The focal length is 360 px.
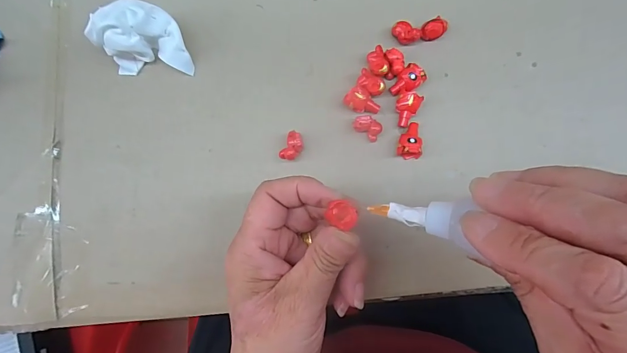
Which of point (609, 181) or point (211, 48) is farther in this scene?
point (211, 48)

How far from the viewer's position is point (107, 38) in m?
0.242

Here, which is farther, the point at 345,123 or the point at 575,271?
the point at 345,123

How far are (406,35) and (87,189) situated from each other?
0.851 ft

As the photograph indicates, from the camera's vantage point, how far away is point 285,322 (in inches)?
7.40

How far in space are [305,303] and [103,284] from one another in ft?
0.523

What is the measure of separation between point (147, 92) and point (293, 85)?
0.111 meters

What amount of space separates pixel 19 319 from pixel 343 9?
32.9 cm

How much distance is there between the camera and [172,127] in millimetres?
264

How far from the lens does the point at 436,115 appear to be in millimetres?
265

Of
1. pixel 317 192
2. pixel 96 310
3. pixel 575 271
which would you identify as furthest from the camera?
pixel 96 310

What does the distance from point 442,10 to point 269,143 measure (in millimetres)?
168

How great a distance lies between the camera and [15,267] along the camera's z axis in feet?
0.825

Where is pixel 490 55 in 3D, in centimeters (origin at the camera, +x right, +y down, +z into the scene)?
(13.1, -9.0, 27.3)

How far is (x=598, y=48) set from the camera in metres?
0.271

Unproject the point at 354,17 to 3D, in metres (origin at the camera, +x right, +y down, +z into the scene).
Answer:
(0.032, -0.123, 0.279)

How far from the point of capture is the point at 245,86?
0.880 feet

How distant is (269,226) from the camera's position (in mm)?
200

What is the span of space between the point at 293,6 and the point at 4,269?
0.287 m

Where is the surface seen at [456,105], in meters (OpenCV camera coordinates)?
(0.104, -0.052, 0.267)

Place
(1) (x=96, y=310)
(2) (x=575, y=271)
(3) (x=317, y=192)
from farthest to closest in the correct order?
(1) (x=96, y=310)
(3) (x=317, y=192)
(2) (x=575, y=271)

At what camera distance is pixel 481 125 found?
26.3cm

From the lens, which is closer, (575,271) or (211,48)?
(575,271)
